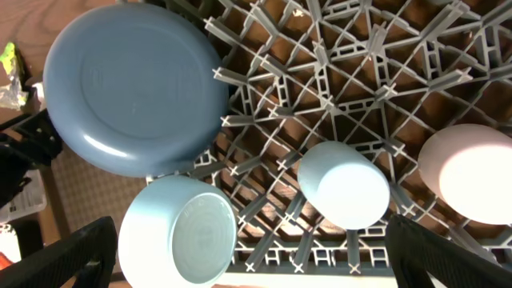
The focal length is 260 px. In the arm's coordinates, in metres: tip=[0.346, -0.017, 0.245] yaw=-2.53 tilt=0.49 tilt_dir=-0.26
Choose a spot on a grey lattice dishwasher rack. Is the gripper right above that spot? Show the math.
Grey lattice dishwasher rack: at (430, 58)
Where the gripper would land: (309, 171)
Error right in the image ≈ 0.118 m
Error up in the image ≈ 0.115 m
Image right, in the arm's axes = (cos(yaw), sin(yaw)) = (cos(-2.53), sin(-2.53)) = (-0.819, -0.574)
Image up, in the arm's axes = (-sin(yaw), cos(yaw)) = (0.574, -0.819)
Move = error right * image right + error up * image up = 0.118 * (-0.819, -0.574) + 0.115 * (0.574, -0.819) = (-0.031, -0.162) m
Target = tip + move = (0.346, -0.017) + (-0.031, -0.162) = (0.315, -0.179) m
Distance to move = sqrt((-0.031)^2 + (-0.162)^2) = 0.165 m
Lined up (within 0.02 m)? 0.165 >= 0.02, so no
